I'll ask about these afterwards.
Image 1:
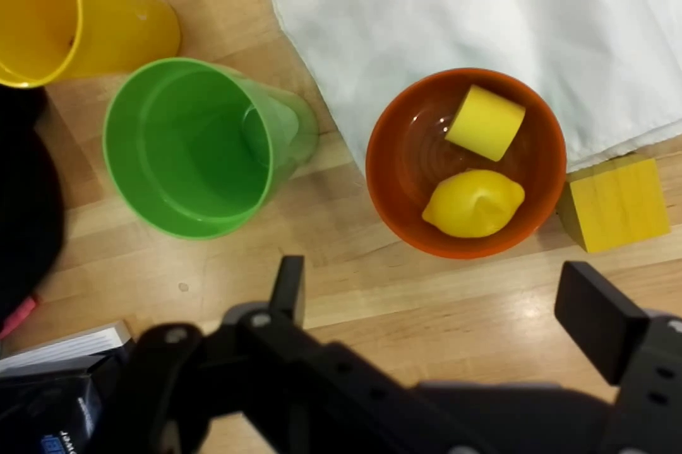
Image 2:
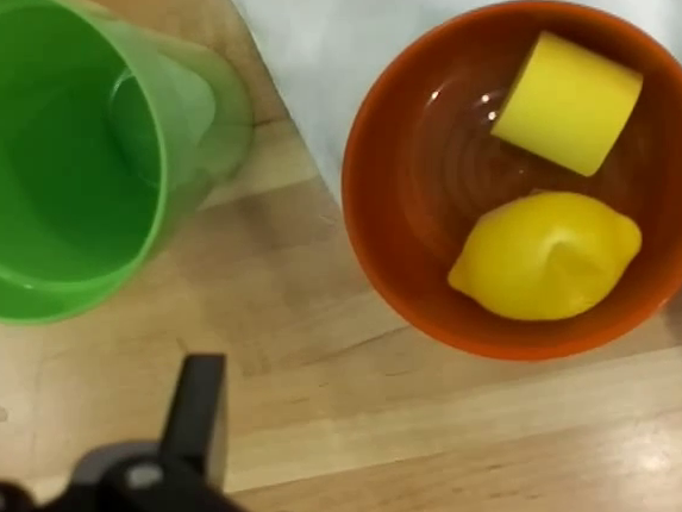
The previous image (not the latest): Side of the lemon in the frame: right.
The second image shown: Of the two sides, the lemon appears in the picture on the right.
